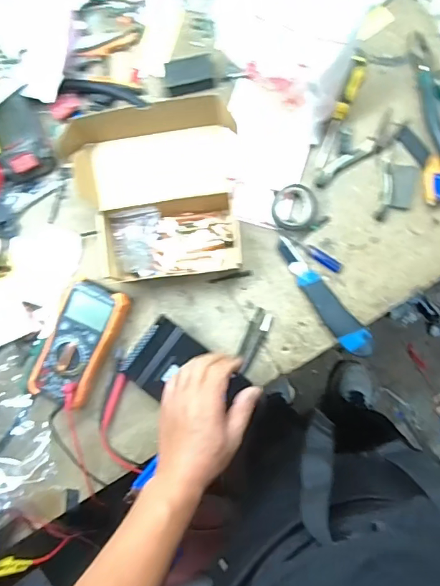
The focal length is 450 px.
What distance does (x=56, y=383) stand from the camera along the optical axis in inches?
24.37

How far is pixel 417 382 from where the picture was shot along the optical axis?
1.30 meters

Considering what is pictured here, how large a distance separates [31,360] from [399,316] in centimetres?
101.8

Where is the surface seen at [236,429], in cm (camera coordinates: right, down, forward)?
(1.8, 15.3, 50.5)

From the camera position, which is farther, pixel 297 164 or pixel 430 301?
pixel 430 301

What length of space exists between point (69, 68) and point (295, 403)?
102.4 cm

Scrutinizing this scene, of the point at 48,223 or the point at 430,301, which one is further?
the point at 430,301

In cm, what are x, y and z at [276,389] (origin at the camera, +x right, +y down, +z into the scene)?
(16.5, 28.2, 132.0)

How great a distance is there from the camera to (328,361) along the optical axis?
133.4cm

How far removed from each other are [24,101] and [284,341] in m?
0.50

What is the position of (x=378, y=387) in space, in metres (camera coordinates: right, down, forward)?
(0.459, 0.274, 1.305)

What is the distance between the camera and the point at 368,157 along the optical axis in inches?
24.34

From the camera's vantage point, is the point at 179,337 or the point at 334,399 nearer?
the point at 179,337

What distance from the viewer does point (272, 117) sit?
625 mm

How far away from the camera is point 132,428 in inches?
25.44

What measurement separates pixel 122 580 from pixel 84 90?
24.44 inches

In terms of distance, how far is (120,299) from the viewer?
24.09 inches

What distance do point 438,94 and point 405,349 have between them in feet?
2.81

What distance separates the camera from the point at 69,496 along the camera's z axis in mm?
651

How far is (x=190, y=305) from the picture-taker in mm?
648

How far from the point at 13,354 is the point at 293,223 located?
439mm
